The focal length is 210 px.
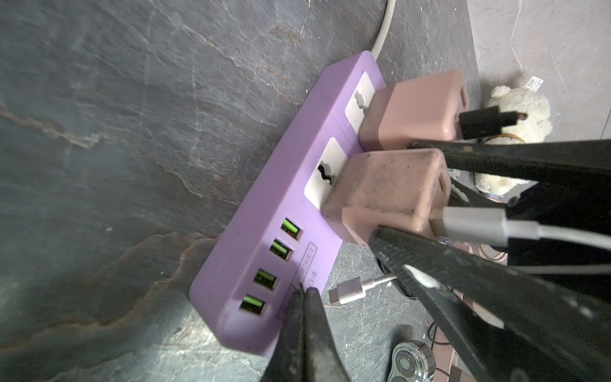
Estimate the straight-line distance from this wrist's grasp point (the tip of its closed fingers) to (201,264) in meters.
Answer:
0.049

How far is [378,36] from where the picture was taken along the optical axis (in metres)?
0.186

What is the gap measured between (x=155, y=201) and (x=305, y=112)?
0.084 metres

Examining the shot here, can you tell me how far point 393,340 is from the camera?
0.237 meters

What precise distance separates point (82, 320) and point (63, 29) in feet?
0.292

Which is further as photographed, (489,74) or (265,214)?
(489,74)

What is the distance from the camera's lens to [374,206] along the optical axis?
0.088 meters

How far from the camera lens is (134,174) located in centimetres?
8.0

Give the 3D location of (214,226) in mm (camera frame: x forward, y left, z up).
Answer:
(100, 42, -19)

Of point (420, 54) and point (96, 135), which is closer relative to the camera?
point (96, 135)

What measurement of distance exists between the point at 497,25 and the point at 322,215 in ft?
2.033

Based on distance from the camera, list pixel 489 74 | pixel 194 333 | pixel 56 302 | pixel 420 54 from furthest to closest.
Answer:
pixel 489 74, pixel 420 54, pixel 194 333, pixel 56 302

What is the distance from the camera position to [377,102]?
125 mm

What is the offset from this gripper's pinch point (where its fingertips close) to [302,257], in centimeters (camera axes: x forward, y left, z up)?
(0.2, 0.1, 1.9)

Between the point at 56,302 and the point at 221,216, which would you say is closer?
the point at 56,302

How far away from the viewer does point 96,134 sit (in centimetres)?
7.2

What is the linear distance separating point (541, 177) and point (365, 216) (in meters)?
0.070

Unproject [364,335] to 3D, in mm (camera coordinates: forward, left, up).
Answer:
(195, -55, -130)

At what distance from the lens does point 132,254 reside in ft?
0.263

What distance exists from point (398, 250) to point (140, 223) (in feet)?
0.318

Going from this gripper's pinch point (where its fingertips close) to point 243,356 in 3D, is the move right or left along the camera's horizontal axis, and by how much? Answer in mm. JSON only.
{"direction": "left", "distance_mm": 32}

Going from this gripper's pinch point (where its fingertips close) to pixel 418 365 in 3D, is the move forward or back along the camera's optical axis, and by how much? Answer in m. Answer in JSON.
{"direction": "forward", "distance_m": 0.119}

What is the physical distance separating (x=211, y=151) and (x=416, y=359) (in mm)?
268

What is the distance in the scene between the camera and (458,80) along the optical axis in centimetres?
10.0

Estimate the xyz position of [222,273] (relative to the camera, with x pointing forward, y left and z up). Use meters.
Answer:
(0.086, 0.033, -0.034)

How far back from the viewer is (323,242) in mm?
106

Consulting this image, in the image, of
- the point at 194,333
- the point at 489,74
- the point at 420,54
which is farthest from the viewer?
the point at 489,74
